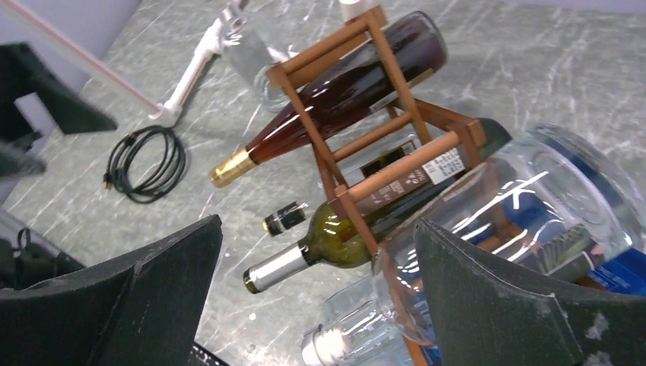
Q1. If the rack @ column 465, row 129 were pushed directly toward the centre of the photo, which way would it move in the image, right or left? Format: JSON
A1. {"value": "left"}

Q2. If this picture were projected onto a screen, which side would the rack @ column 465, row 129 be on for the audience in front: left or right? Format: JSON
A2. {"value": "right"}

